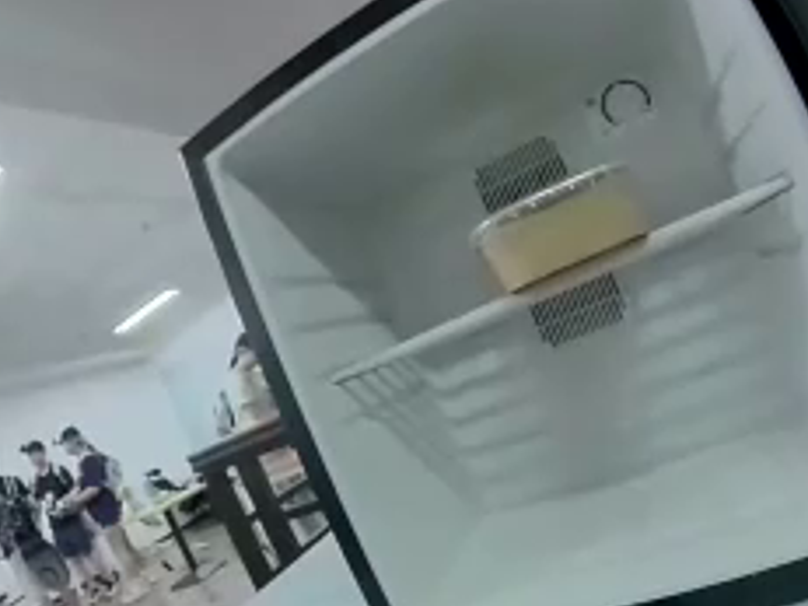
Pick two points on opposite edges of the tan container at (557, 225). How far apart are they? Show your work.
True span ~ 9.8 cm
Opposite edges: (487, 260), (634, 195)
Apparent span = sqrt((634 - 487)**2 + (260 - 195)**2) = 161 px
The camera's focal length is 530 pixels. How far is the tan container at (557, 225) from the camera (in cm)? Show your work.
Distance from the camera = focal length * true span / apparent span = 530 * 9.8 / 161 = 32.3 cm
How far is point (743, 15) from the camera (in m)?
0.243
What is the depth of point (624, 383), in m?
0.495
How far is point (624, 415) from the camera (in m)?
0.499
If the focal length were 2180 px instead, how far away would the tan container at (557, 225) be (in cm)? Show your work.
Distance from the camera = focal length * true span / apparent span = 2180 * 9.8 / 161 = 132.7 cm
